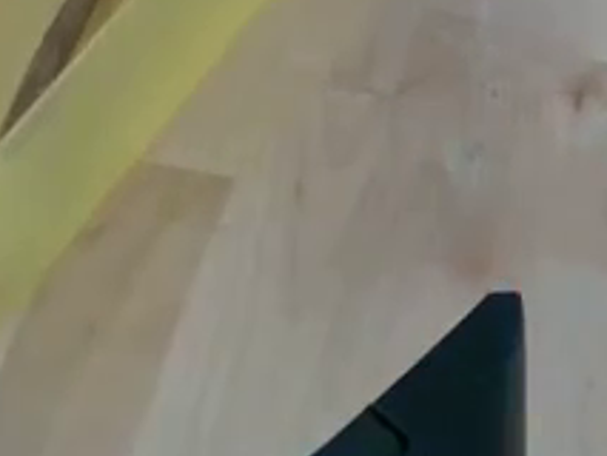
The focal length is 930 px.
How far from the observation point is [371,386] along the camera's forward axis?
0.29m

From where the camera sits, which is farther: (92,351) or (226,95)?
(226,95)

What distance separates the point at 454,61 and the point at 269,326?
0.414 ft

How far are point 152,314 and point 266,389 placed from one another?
4.5 cm

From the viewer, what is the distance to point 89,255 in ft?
1.06

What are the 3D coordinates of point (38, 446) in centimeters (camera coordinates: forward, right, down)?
(29.4, -7.4, 6.2)

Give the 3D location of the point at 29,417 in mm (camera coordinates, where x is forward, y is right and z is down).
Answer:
(299, -77, 55)

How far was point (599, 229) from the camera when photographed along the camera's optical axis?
30.7 centimetres

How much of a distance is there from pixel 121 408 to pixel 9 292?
52 mm

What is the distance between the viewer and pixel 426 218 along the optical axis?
0.32m

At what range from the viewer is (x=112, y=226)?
0.33 meters

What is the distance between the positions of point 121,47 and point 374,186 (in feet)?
0.31

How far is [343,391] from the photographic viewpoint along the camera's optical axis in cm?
29.0

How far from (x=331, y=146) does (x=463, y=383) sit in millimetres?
261

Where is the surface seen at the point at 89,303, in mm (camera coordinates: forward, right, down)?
(315, -65, 23)

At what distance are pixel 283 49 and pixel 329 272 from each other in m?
0.10

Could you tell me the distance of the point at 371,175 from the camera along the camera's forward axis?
0.33m

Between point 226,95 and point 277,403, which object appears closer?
point 277,403

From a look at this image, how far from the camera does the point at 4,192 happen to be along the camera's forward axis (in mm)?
282

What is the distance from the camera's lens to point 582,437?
0.27 metres

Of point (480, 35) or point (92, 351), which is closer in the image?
point (92, 351)
